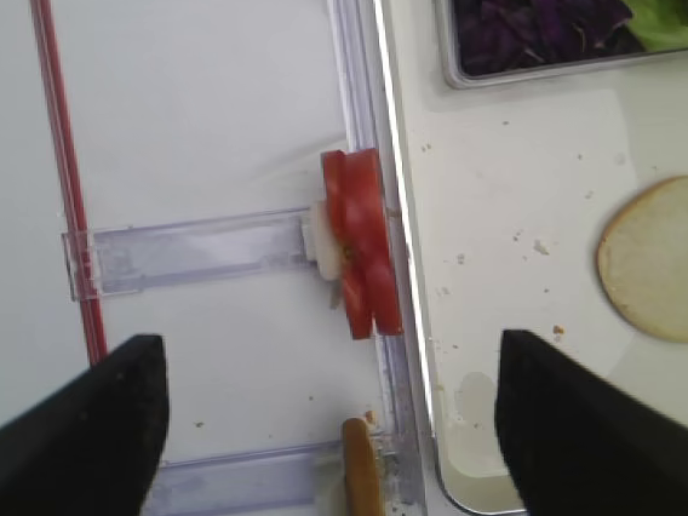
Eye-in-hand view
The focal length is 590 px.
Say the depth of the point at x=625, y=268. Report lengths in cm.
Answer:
About 34 centimetres.
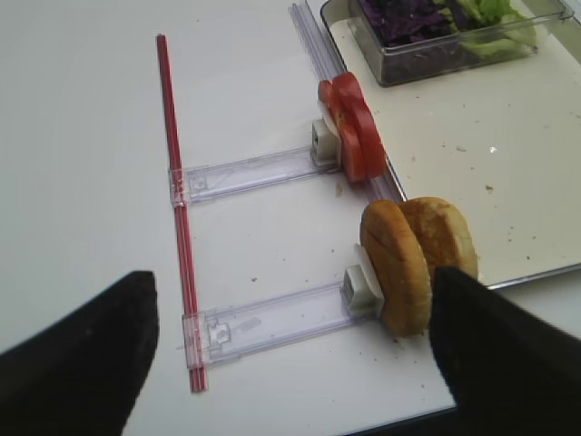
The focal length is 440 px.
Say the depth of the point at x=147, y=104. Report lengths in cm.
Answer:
About 47 centimetres.
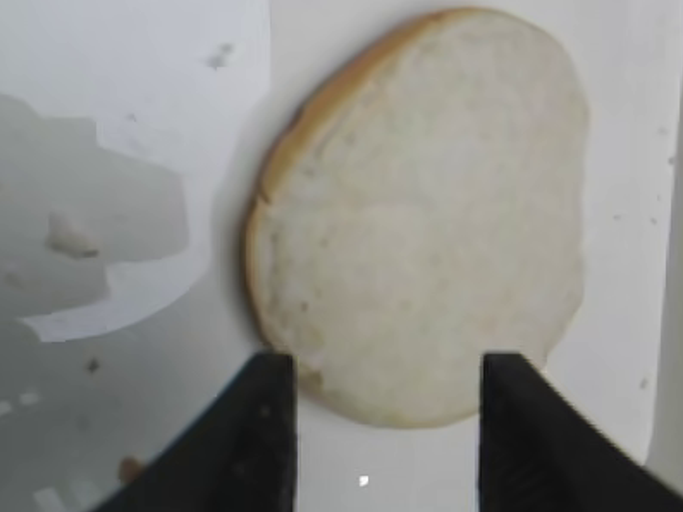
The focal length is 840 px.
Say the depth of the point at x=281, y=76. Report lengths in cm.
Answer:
About 15 centimetres.
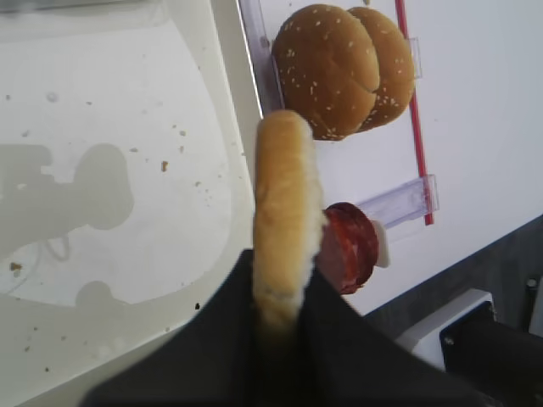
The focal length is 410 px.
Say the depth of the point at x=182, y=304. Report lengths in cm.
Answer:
About 30 centimetres.
